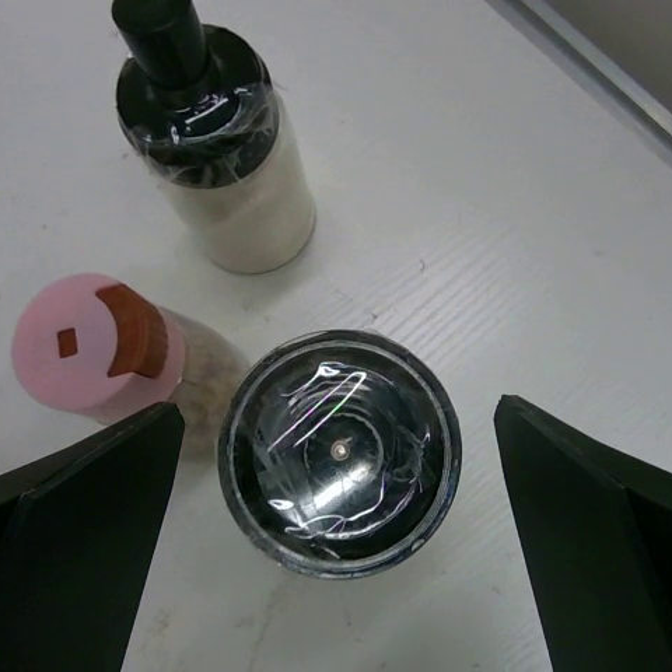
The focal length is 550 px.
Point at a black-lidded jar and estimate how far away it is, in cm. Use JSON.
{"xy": [202, 112], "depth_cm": 18.8}
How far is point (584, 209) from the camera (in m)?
0.293
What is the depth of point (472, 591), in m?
0.248
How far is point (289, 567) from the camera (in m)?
0.133
